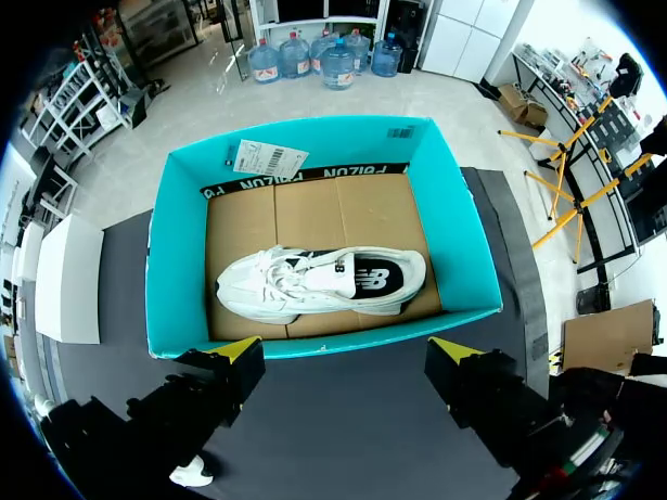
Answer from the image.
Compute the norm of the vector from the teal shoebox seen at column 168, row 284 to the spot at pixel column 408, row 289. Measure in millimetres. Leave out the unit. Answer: 306
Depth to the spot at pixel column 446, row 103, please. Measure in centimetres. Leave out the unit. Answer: 165.1
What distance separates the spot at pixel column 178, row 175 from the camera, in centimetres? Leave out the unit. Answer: 28.3
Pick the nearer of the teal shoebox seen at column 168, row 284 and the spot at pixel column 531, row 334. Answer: teal shoebox seen at column 168, row 284
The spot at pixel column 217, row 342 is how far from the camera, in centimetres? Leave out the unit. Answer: 30.6
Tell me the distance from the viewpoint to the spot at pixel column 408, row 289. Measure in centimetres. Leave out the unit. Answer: 25.1
